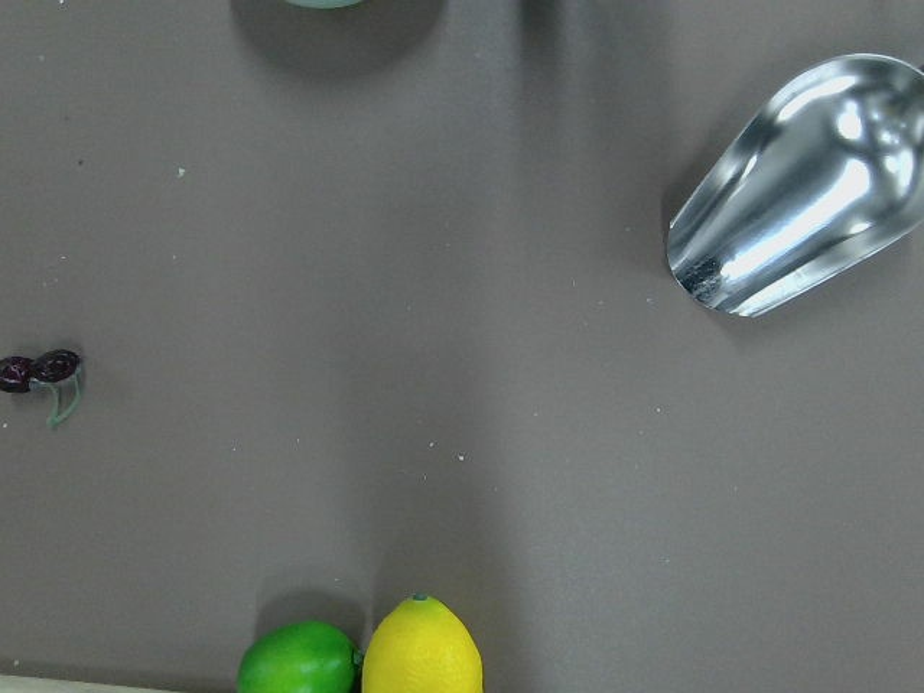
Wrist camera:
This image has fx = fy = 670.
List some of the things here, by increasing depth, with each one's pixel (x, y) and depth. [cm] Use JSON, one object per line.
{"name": "metal scoop", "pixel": [829, 173], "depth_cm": 34.6}
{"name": "yellow lemon", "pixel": [420, 646], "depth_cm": 35.0}
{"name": "green lime", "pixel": [311, 656], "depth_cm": 36.6}
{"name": "dark red cherry", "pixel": [55, 365], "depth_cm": 40.5}
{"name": "dark red cherry", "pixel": [15, 371], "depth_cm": 40.6}

